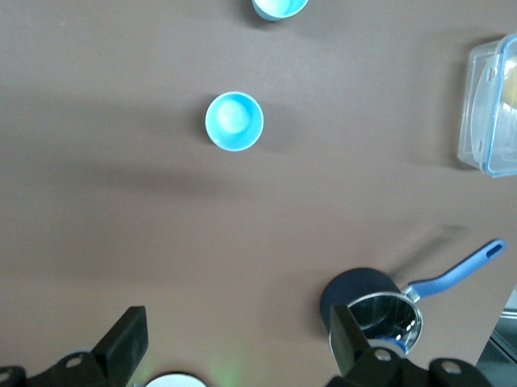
Prompt: The blue cup located at (x=234, y=120): how far in front of the fingers, along the direction the hand points (m)?
Response: 0.330 m.

Prompt: If the end effector should aim straight at the blue cup located at (x=234, y=120), what in-plane move is needed (m)?
Response: Left 0.025 m, up 0.136 m.

